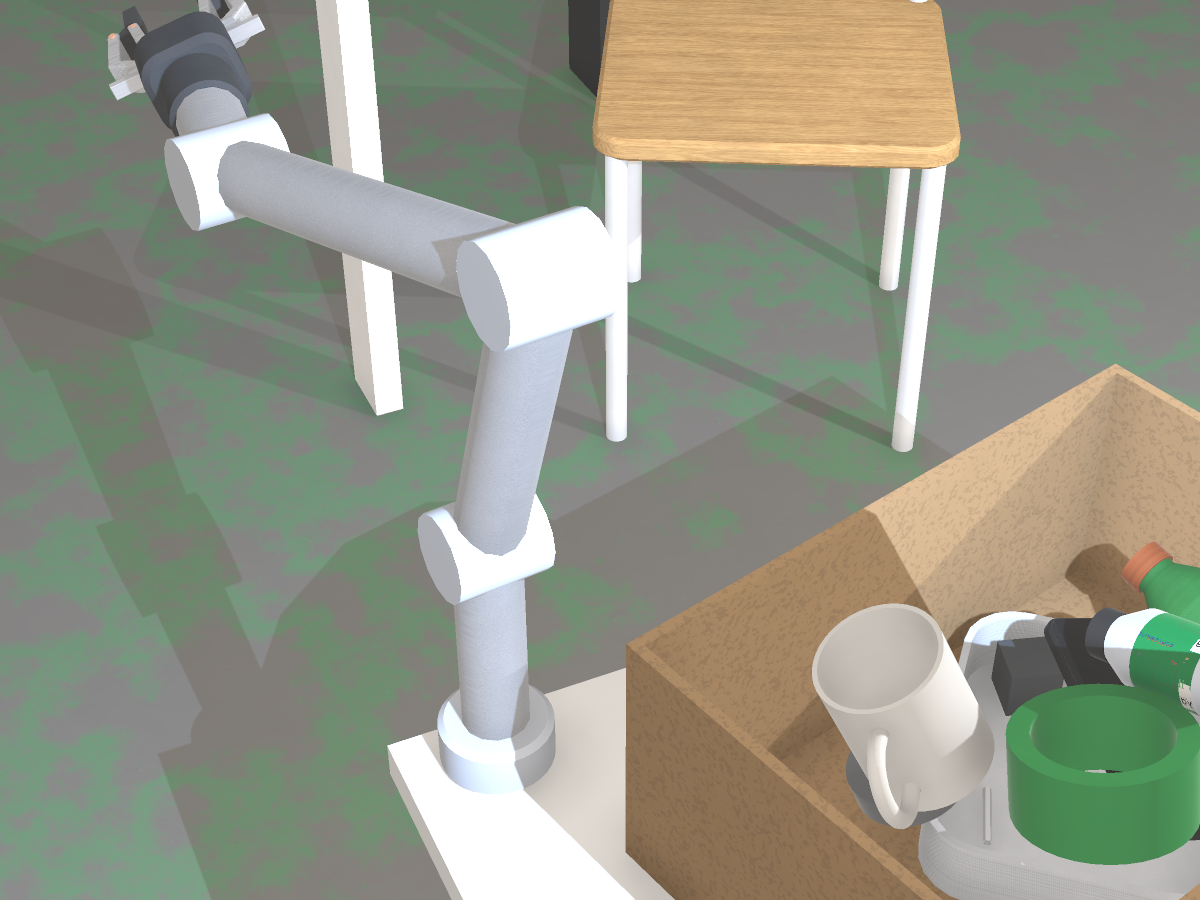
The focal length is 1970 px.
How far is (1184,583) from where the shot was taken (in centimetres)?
115.9

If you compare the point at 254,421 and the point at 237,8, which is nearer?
the point at 237,8

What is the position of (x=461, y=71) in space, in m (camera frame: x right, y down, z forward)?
(-0.242, -0.661, 3.438)

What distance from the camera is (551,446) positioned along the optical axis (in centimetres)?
261.8

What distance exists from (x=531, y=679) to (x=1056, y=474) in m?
1.122

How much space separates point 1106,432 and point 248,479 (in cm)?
152.1

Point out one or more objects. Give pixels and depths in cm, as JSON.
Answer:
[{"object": "mug", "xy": [910, 732], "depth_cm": 104.9}, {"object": "block", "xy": [1024, 671], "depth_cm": 121.5}]

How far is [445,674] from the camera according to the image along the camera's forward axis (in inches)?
90.09

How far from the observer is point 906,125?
2.358 m

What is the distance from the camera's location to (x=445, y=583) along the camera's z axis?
3.607ft

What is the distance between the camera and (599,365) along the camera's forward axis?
9.053 ft

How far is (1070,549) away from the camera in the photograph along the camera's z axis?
131.8 cm

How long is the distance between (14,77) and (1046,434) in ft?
8.671

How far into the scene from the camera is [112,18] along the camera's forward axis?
3605 mm

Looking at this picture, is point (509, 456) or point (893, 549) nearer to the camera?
point (509, 456)

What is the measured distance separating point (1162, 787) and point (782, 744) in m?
0.263

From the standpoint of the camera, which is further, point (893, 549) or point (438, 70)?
point (438, 70)

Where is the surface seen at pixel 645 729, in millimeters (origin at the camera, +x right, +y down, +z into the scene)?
(25, 152, 1072)
